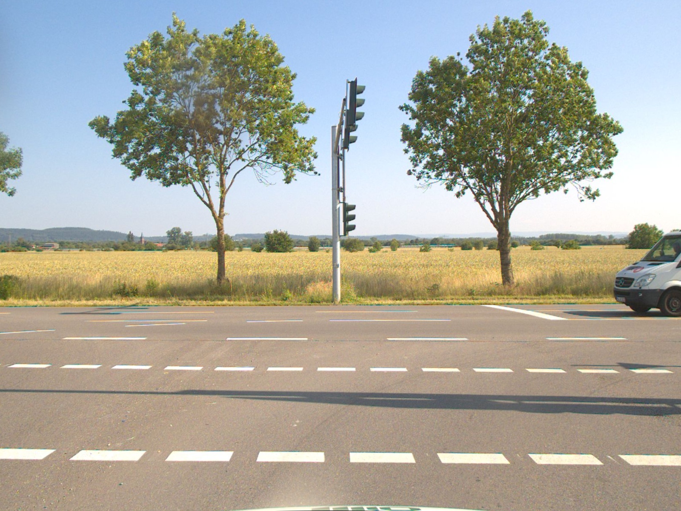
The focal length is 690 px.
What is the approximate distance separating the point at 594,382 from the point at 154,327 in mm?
9693

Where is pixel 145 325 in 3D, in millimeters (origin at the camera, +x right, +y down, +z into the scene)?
(-4426, 1514, 15520)

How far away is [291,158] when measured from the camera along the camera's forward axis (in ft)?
109

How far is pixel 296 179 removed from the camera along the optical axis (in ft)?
114

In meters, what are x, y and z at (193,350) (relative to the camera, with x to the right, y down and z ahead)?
(-2.35, 1.45, 10.92)

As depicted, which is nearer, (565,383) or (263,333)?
(565,383)

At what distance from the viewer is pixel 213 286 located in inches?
1308

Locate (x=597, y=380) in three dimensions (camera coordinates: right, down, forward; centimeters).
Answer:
(315, 145, 848)

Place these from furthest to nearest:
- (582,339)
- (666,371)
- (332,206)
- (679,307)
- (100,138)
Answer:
(100,138) → (332,206) → (679,307) → (582,339) → (666,371)

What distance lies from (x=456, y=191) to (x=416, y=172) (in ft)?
12.2

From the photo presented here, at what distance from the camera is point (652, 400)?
7.32m

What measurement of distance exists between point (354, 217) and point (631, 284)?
10.1m

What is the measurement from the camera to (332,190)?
81.2ft

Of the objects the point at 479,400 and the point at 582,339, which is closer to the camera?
the point at 479,400

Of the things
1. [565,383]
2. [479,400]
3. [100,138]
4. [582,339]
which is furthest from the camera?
[100,138]

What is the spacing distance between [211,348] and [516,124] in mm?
29234

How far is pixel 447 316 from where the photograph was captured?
17793 millimetres

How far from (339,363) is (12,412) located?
4430 millimetres

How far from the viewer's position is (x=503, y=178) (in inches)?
1332

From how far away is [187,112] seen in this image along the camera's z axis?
31204 mm

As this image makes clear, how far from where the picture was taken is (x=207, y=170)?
3607cm

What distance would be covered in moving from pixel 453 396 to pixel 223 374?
3067 mm

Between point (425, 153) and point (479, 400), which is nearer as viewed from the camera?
point (479, 400)
